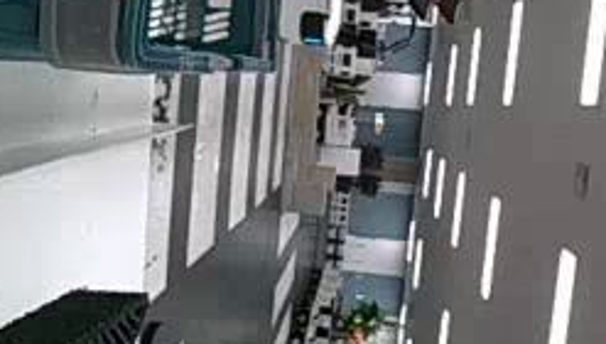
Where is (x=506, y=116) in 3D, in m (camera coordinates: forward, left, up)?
(6.380, -2.529, 0.683)

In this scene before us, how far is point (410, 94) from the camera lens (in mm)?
11885

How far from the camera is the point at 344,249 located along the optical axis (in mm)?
12722

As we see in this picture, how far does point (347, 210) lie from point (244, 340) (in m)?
7.39

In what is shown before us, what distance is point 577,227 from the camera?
396.1cm

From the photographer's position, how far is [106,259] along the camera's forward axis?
58.7 centimetres

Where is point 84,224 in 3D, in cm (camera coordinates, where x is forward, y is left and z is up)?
(53.2, 20.8, -5.0)

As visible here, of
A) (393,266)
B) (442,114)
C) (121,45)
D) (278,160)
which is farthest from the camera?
(393,266)

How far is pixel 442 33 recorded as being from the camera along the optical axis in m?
10.58

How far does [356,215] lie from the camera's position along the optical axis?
1256.5 centimetres

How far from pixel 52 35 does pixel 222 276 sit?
4106 mm

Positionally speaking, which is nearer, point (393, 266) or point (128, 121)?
point (128, 121)

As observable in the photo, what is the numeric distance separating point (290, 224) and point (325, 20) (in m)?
4.67

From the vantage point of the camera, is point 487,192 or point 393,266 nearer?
point 487,192

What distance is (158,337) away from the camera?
9.591 ft

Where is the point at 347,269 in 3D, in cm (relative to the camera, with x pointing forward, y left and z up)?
(1270.3, -107.7, -228.0)

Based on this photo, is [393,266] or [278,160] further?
[393,266]

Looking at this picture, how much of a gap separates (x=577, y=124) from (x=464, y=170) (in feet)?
14.57

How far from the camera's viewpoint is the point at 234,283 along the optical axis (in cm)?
469.5

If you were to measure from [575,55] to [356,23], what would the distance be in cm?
534.7

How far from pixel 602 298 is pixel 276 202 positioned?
12.283 feet

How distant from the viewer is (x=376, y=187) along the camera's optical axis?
12.21 meters

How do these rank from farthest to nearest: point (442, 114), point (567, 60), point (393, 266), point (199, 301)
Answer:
point (393, 266) → point (442, 114) → point (567, 60) → point (199, 301)
